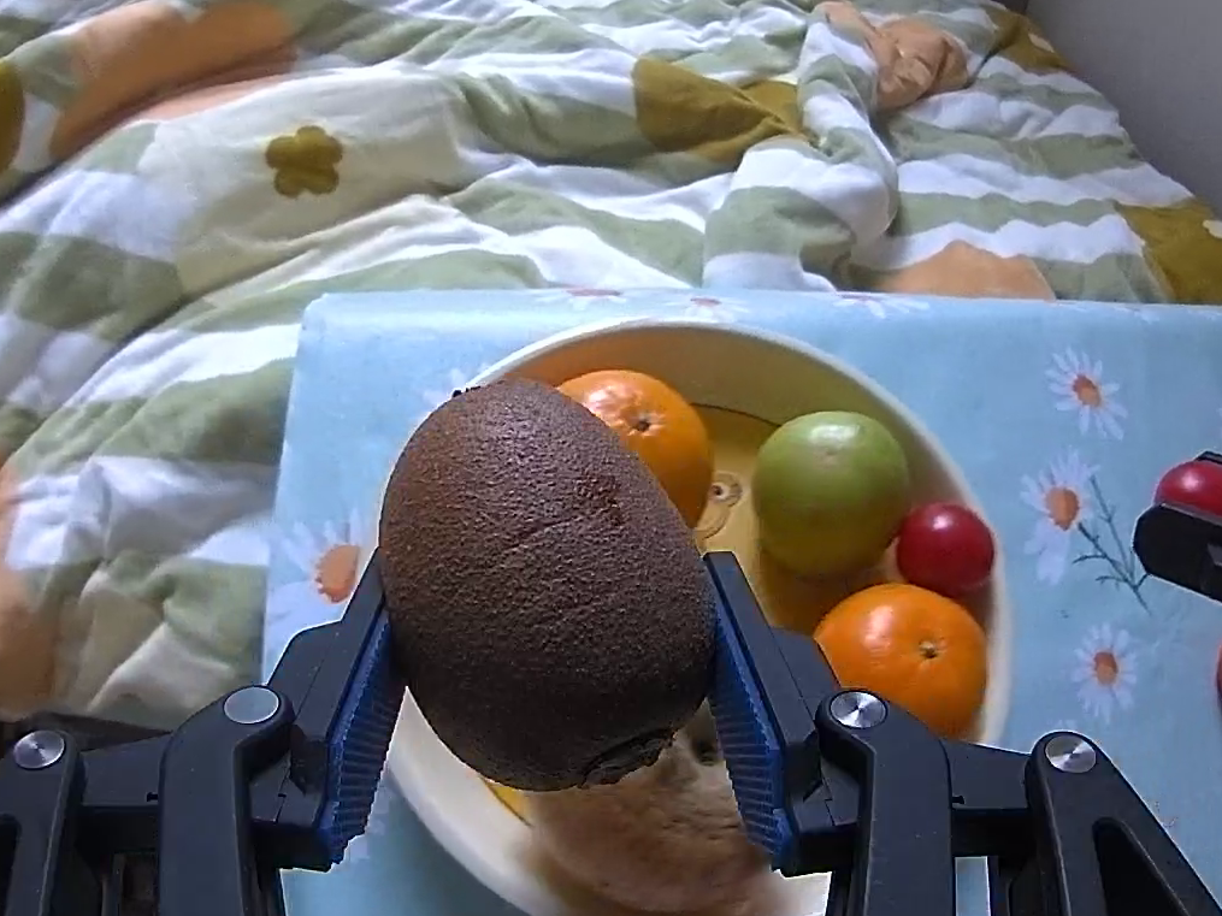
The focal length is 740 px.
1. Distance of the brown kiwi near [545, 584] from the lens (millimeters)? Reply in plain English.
The range from the camera to the brown kiwi near [545, 584] is 93 millimeters.
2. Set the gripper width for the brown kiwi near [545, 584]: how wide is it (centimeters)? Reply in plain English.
The brown kiwi near [545, 584] is roughly 4.5 centimeters across.
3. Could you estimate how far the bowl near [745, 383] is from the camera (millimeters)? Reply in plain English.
The bowl near [745, 383] sits 255 millimeters from the camera.
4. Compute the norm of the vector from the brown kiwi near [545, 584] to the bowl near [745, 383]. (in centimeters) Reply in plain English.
The Euclidean distance from the brown kiwi near [545, 584] to the bowl near [745, 383] measures 17.8 centimeters.
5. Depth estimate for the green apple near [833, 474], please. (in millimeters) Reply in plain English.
The distance from the camera to the green apple near [833, 474] is 202 millimeters.
